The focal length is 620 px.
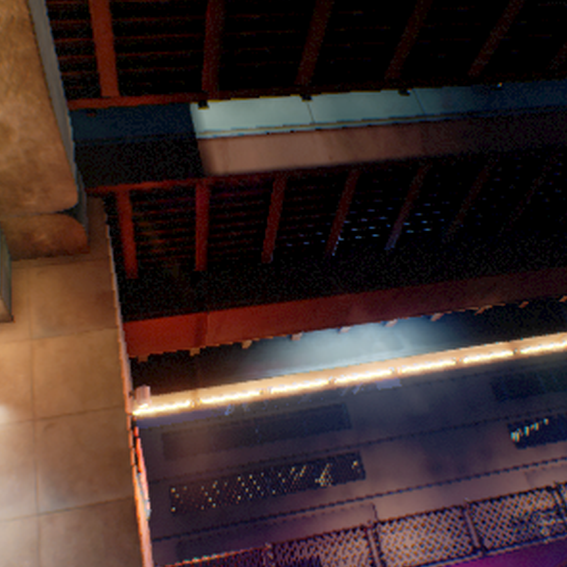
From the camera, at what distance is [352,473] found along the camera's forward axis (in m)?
36.7

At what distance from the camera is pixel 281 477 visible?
3590cm

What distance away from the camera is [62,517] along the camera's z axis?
934 cm

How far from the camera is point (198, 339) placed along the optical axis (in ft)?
54.8

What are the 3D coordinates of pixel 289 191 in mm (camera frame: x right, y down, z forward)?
(105, -2214, 14884)

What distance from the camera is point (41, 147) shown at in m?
8.62

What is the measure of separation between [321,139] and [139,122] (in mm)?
4162

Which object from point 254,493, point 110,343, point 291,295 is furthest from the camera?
point 254,493

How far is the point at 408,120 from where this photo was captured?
49.3ft

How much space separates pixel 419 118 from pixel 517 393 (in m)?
30.4

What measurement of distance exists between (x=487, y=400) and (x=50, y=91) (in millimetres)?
36630

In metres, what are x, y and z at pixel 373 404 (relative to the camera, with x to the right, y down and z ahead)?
(5.46, 7.46, 37.98)

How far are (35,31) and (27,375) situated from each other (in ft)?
19.4

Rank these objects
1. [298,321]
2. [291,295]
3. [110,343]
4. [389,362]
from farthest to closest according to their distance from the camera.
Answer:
[389,362]
[298,321]
[291,295]
[110,343]

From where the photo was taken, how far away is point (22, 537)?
912cm

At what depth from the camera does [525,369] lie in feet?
134

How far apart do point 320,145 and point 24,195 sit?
6827mm

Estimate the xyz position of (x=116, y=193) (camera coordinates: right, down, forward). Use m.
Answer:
(-3.59, -1.92, 12.98)

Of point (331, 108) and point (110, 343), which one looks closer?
point (110, 343)

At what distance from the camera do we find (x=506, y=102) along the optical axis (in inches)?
622

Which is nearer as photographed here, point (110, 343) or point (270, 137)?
point (110, 343)

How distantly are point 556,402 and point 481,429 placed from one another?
18.7ft

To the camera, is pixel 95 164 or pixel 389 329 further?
pixel 389 329
